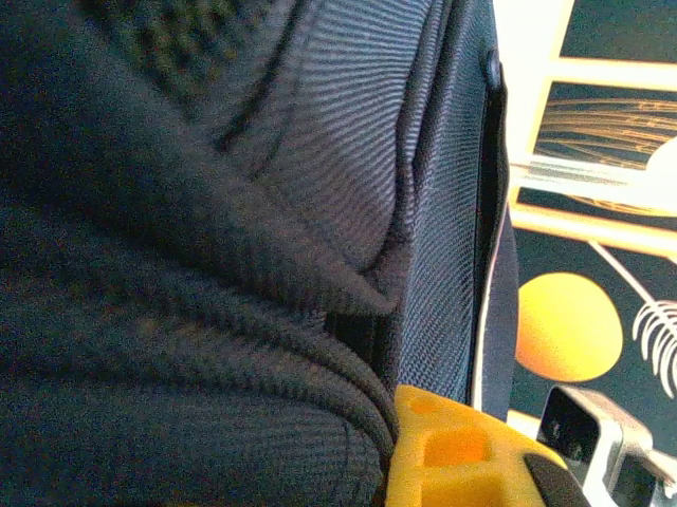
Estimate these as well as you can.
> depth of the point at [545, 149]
69.4 centimeters
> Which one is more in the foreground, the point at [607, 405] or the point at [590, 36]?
the point at [607, 405]
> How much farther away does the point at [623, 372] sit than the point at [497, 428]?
57.9 centimeters
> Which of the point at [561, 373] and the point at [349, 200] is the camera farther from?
the point at [561, 373]
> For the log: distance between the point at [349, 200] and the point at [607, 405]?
18.5 centimeters
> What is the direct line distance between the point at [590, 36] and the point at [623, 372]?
49.7 centimeters
